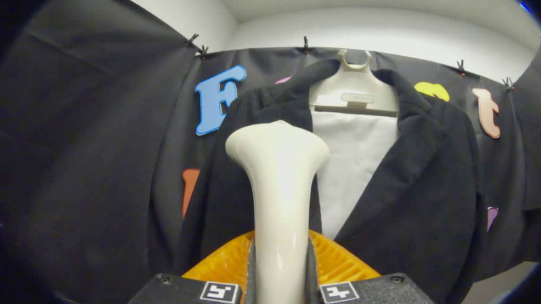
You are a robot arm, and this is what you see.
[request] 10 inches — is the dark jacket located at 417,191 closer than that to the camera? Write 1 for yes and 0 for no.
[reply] 1
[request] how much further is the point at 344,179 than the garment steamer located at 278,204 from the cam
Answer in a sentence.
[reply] Subtracting the depth of the garment steamer located at 278,204 from that of the point at 344,179 gives 3.6 inches.
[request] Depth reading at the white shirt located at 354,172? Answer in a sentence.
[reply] The z-distance from the camera to the white shirt located at 354,172 is 8.4 inches.
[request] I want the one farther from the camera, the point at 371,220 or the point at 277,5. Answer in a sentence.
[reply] Between the point at 277,5 and the point at 371,220, the one that lies farther from the camera is the point at 277,5.
